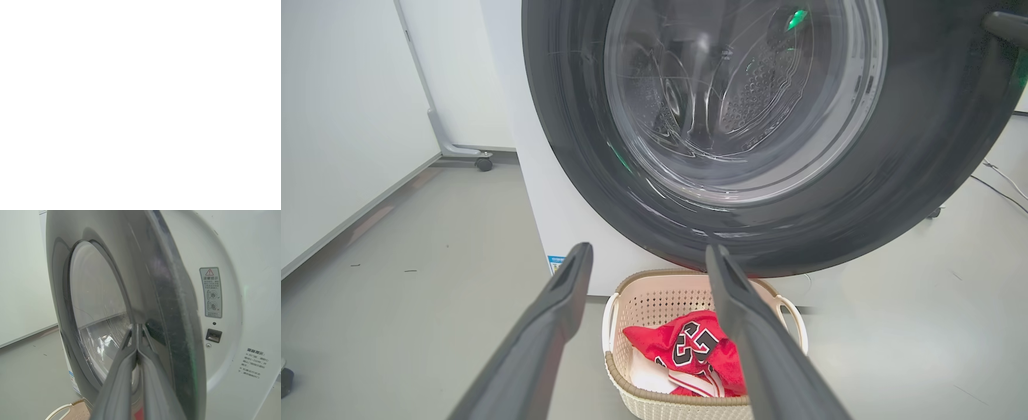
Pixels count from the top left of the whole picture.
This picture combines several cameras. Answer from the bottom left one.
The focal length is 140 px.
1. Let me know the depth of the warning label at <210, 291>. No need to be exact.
About 23 cm
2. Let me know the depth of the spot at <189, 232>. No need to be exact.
About 22 cm
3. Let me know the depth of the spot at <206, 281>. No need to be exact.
About 22 cm
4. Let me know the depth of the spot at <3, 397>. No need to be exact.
About 58 cm
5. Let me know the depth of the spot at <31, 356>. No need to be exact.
About 88 cm
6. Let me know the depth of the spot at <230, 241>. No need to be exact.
About 19 cm
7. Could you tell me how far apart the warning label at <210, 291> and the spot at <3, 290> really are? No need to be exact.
About 102 cm
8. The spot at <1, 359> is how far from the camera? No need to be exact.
About 84 cm
